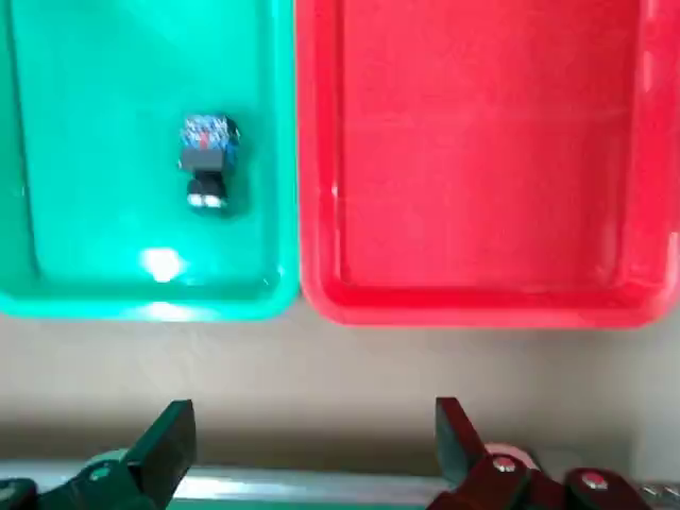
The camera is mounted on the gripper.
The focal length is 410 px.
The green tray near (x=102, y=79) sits 0.320 m from the gripper's fingertips.
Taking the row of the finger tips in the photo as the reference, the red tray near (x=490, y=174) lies above it.
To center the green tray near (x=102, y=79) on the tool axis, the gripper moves 0.184 m to the left and 0.176 m up.
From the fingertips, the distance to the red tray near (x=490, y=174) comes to 0.226 m.
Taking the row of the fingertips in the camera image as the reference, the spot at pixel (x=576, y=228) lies above it.
